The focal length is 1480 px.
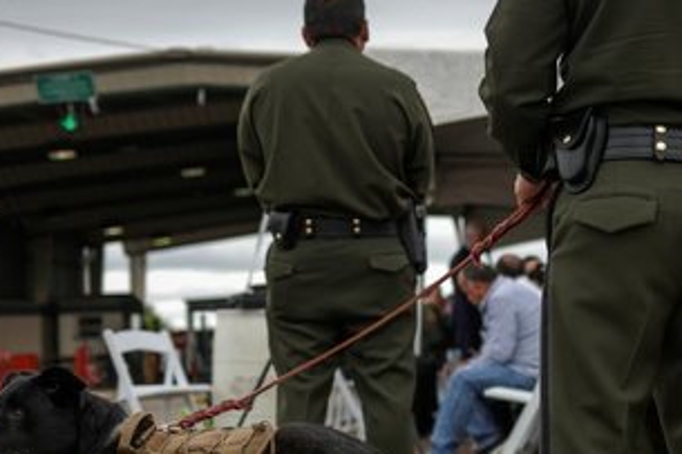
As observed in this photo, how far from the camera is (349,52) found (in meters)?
5.65

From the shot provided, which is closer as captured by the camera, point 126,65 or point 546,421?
point 546,421

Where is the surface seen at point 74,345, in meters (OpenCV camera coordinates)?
(-8.34, 3.75, 47.81)

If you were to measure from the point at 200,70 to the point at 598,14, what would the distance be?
24532 mm

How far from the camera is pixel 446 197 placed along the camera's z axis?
14365mm

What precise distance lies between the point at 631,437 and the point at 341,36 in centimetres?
283

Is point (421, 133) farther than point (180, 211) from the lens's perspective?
No

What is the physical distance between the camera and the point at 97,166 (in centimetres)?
4285

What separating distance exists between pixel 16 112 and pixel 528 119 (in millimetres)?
29060

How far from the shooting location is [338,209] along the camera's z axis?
17.9ft

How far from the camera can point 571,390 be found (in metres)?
3.21

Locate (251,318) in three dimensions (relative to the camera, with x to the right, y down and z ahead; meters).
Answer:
(-0.58, 0.60, 9.78)

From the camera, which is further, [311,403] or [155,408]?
[155,408]

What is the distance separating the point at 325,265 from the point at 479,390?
197 inches

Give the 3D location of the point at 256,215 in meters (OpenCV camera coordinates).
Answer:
(-3.28, -0.43, 58.44)

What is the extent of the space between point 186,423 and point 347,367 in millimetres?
1774

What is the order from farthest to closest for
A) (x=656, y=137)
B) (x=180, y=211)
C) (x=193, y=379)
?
1. (x=180, y=211)
2. (x=193, y=379)
3. (x=656, y=137)

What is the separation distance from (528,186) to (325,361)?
6.74 ft

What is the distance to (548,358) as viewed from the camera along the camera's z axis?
3.29 meters

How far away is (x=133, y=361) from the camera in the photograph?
102 feet

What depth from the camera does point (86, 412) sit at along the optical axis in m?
3.68

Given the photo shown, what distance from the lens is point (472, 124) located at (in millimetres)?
12923

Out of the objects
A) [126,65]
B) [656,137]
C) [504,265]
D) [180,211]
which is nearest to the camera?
[656,137]
